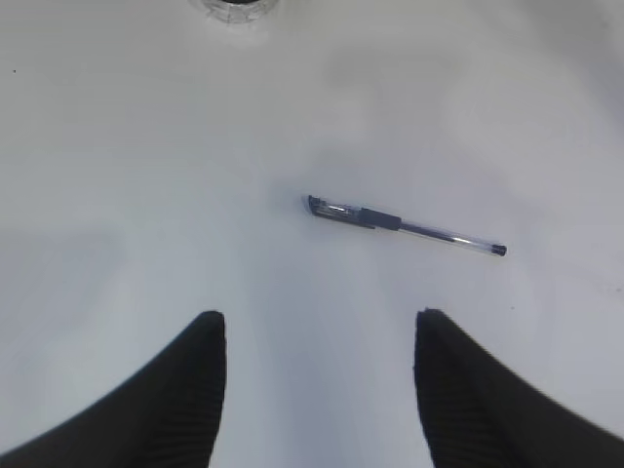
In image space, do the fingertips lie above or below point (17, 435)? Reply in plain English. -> In the frame, the fingertips are above point (17, 435).
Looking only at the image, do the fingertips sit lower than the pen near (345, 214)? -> Yes.
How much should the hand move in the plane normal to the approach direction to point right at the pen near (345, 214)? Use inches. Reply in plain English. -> The alignment correction needed for the pen near (345, 214) in the tool frame is 0.8in right and 1.8in down.
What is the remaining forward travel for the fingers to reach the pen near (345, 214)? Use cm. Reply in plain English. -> The along-axis distance from the fingertips to the pen near (345, 214) works out to 21.3cm.
